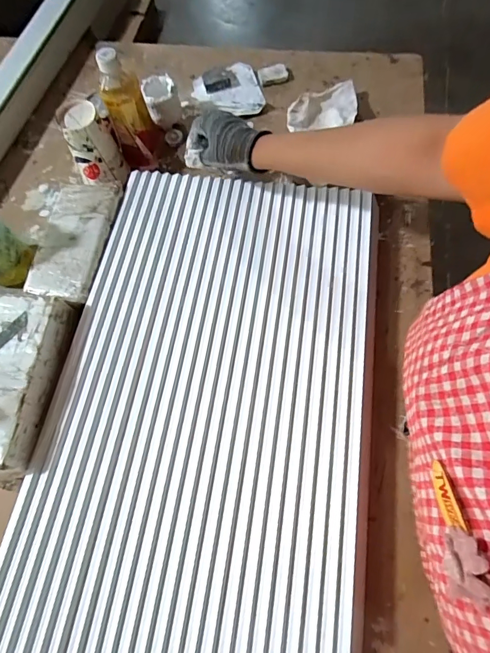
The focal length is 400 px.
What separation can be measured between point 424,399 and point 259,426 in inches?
15.69

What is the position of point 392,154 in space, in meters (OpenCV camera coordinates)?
(0.156, -0.182, 0.418)

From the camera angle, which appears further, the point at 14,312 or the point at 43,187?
the point at 43,187

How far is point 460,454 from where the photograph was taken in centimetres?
20.5

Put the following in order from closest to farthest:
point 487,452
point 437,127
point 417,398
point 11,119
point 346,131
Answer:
point 487,452, point 417,398, point 437,127, point 346,131, point 11,119

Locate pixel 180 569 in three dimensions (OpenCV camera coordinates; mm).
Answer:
(-81, 306, 498)

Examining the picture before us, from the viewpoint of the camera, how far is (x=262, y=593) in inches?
18.85

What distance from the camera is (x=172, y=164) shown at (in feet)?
2.37

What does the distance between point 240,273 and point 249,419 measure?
0.24m

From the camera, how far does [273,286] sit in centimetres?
63.7

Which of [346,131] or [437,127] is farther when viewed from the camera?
[346,131]

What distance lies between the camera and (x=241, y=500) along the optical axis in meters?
0.56

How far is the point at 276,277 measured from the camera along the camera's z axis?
635mm

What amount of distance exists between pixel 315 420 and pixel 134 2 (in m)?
2.52

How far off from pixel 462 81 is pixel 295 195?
5.063 feet

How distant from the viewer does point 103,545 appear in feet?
1.65

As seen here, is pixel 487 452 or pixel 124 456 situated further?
pixel 124 456

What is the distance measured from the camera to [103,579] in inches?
18.83

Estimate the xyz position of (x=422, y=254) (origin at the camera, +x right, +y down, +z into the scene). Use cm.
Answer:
(27.5, -11.1, 61.5)

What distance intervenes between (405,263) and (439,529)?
18.24 inches

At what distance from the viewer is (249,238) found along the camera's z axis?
0.65 meters

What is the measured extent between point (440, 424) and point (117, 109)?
620 mm

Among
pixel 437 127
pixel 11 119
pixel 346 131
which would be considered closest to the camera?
pixel 437 127
